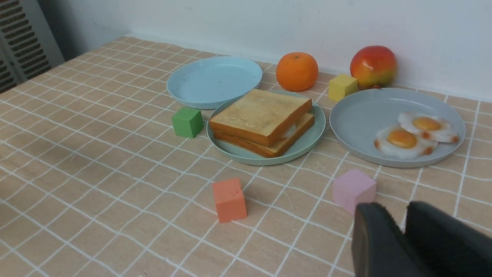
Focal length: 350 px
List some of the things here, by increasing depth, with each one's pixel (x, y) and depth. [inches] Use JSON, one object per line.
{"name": "pink cube", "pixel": [353, 187], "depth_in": 15.8}
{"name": "orange-red block", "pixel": [230, 201], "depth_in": 15.8}
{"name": "fried egg", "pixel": [394, 141], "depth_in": 19.4}
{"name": "fried egg", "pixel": [427, 126], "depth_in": 19.9}
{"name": "toast sandwich", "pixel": [261, 117], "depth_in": 20.1}
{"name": "gray plate", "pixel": [311, 137], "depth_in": 20.8}
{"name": "toast sandwich", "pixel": [307, 121], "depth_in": 21.1}
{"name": "green cube", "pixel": [187, 122], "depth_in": 21.4}
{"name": "gray plate", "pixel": [355, 120], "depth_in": 21.7}
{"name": "red apple", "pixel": [375, 66], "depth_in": 22.7}
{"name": "yellow cube", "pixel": [343, 85], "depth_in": 22.9}
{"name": "orange fruit", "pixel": [295, 71], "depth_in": 24.3}
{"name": "light blue plate", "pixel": [207, 83], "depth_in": 27.4}

